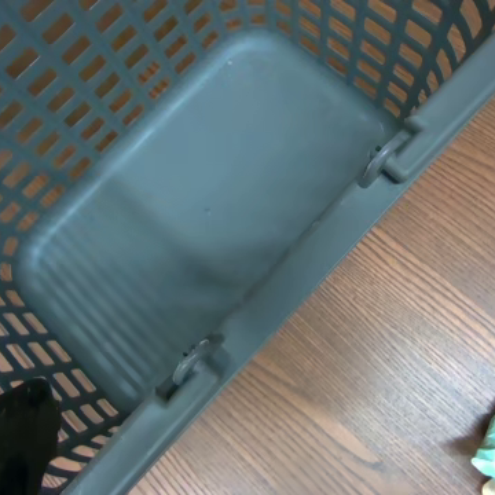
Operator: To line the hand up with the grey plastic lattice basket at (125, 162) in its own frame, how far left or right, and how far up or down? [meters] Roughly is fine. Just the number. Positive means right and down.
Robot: [-0.15, 0.05]
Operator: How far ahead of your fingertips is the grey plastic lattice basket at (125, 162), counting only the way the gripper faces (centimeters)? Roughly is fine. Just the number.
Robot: 37
